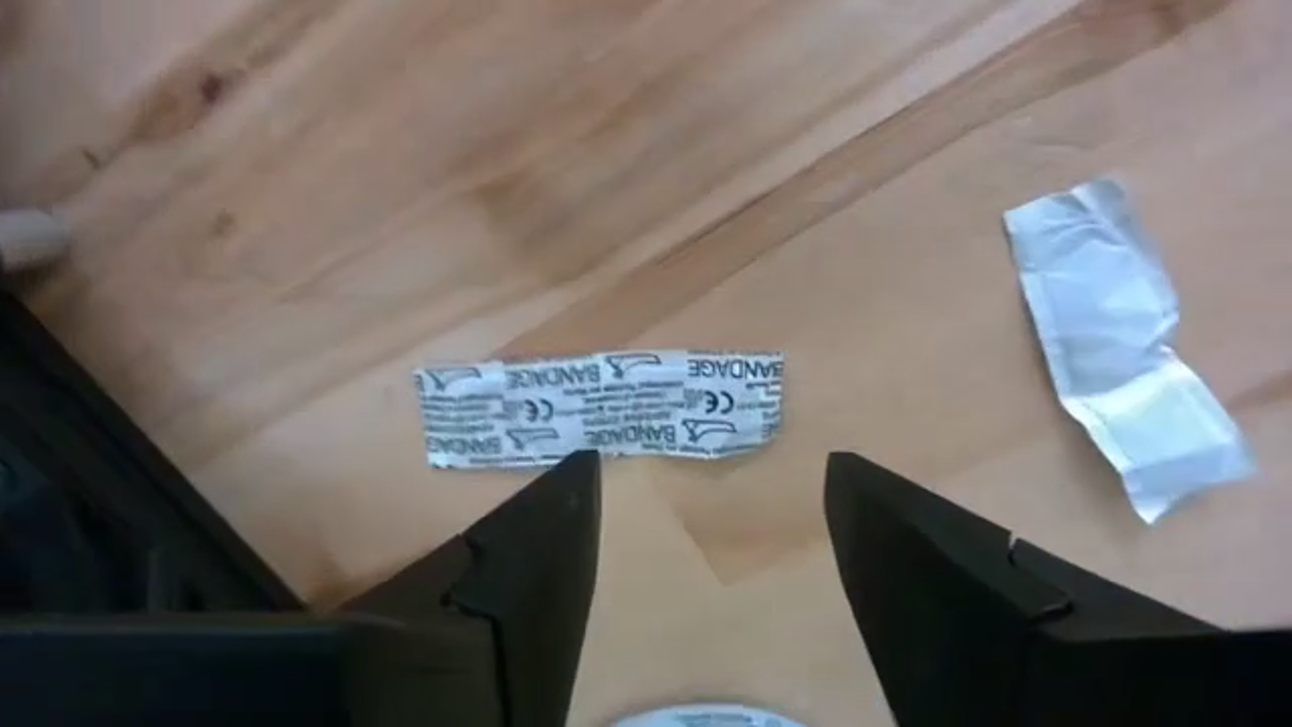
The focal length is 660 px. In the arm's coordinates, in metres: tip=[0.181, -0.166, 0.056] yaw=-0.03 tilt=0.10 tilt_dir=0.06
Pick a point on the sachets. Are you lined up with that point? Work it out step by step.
Sachets: pixel (602, 406)
Spot straight below the gripper: (671, 377)
Error right in the picture ≈ -0.017 m
Error up in the picture ≈ -0.008 m
Picture right, in the arm's axes = (cos(yaw), sin(yaw)) = (cos(-0.03), sin(-0.03)) = (1.000, -0.030)
Picture up, in the arm's axes = (-sin(yaw), cos(yaw)) = (0.030, 1.000)
Move = error right * picture right + error up * picture up = -0.017 * (1.000, -0.030) + (-0.008) * (0.030, 1.000) = (-0.017, -0.007) m
Target = tip + move = (0.181, -0.166) + (-0.017, -0.007) = (0.164, -0.173) m
Distance to move = sqrt((-0.017)^2 + (-0.007)^2) = 0.018 m
Lined up (within 0.02 m)? 0.018 < 0.02, so yes
